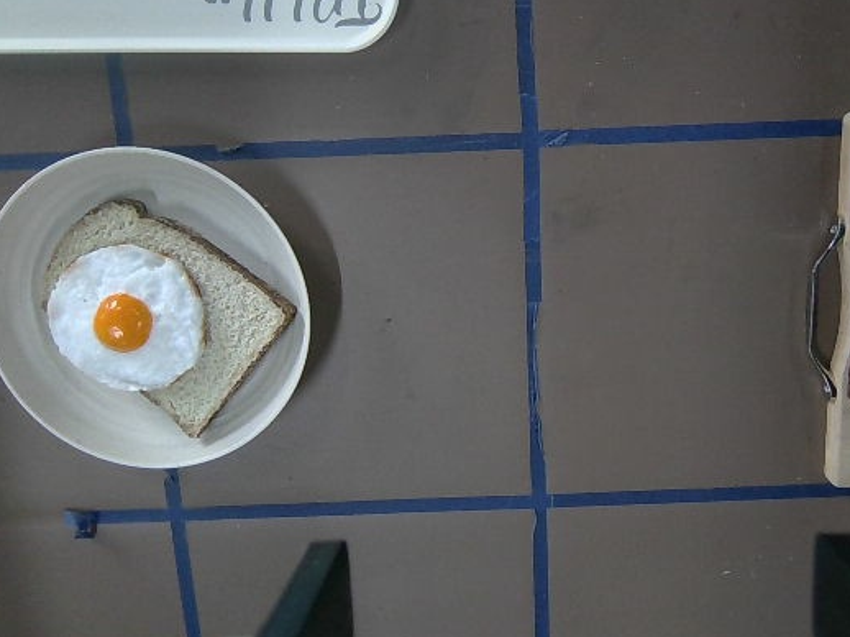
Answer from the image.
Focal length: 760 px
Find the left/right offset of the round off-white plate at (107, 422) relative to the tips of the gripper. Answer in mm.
Maybe 275 mm left.
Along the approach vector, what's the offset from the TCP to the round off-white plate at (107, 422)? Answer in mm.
It's 316 mm.
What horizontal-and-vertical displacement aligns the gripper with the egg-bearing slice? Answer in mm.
Go 247 mm left and 8 mm up.
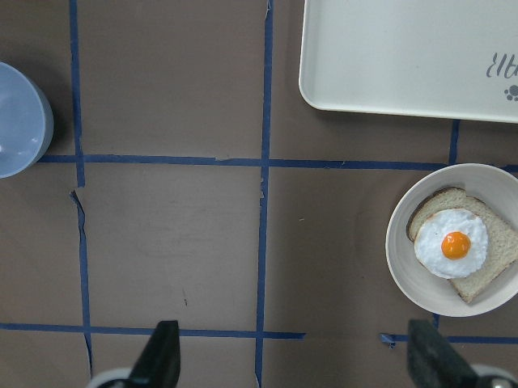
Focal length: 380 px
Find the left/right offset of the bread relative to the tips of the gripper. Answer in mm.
Maybe 293 mm right.
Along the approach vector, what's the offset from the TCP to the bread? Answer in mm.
It's 316 mm.
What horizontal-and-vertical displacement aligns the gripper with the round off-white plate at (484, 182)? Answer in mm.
Go 267 mm right and 38 mm up.
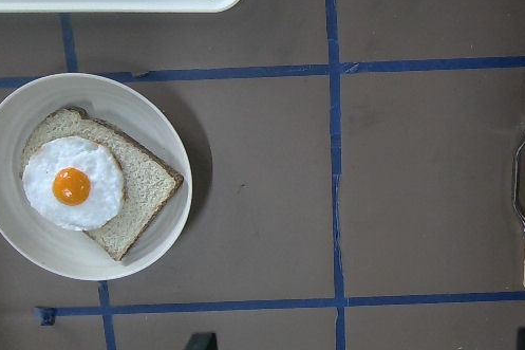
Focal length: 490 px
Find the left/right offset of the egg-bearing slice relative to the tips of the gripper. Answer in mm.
Maybe 247 mm left.
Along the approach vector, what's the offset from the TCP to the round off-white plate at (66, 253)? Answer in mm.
It's 317 mm.
